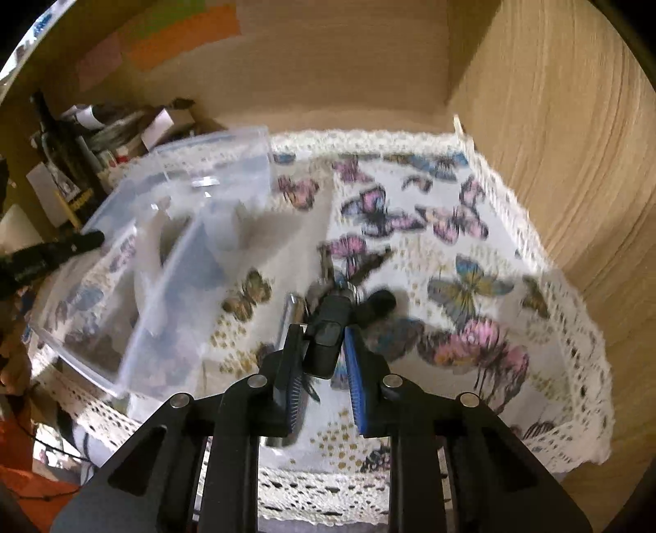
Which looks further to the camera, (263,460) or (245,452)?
(263,460)

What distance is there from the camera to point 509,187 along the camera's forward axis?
0.197 meters

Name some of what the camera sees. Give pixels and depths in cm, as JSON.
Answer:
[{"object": "black key fob", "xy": [328, 332], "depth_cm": 12.7}, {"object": "bin", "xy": [196, 197], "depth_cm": 28.8}]

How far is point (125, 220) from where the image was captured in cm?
27.7

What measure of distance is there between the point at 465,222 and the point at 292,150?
0.243 metres

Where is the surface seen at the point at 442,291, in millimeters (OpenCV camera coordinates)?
(92, 15, 180)

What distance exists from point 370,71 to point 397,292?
1.113 feet

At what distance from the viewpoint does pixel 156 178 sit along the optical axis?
1.055 ft

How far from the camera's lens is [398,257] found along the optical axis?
0.670ft

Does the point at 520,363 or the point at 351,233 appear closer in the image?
the point at 520,363

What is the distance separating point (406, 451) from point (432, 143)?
0.359 metres

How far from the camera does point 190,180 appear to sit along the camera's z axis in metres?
0.312

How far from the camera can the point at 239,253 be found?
0.221 meters

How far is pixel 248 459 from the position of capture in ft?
0.156

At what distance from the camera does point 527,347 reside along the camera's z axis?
128 millimetres

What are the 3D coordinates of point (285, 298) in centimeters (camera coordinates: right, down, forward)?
(-2.8, 2.0, 18.8)

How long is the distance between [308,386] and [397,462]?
0.106 metres

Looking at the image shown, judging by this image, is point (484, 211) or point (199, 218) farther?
point (484, 211)
